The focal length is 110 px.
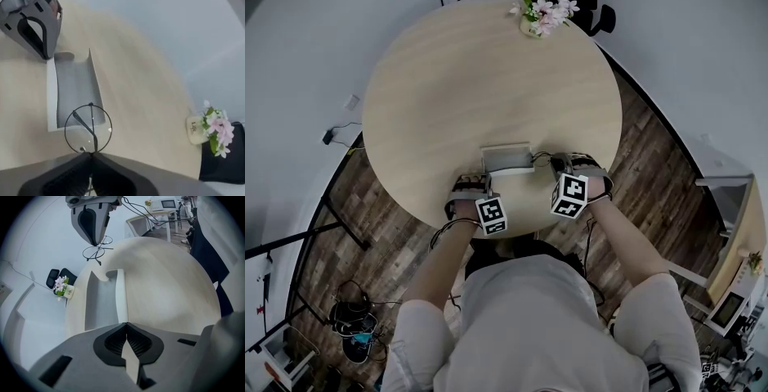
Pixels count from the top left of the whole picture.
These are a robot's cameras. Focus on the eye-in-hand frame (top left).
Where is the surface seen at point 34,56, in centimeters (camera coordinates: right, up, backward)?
(-17.9, 9.0, -18.6)

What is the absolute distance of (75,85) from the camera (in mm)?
227

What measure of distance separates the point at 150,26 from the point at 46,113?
3.251ft

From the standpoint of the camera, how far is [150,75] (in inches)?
17.76

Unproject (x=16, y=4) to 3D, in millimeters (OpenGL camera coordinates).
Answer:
(-124, 122, -79)

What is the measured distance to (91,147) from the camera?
8.00 inches

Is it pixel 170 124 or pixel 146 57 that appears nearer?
pixel 170 124

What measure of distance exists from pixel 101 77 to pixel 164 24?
2.763ft

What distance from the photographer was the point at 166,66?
61.5 centimetres

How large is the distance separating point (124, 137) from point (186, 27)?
945 millimetres

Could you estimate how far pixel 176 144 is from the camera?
400 millimetres

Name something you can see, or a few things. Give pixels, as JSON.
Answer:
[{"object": "thin wire glasses", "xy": [90, 127]}]

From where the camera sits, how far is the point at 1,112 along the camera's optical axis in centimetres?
11.7

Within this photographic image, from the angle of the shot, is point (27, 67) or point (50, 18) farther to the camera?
point (27, 67)

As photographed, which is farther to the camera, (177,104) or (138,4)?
(138,4)

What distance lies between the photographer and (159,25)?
32.96 inches

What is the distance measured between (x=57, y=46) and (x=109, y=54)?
0.159 metres

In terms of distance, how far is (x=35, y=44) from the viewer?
153mm
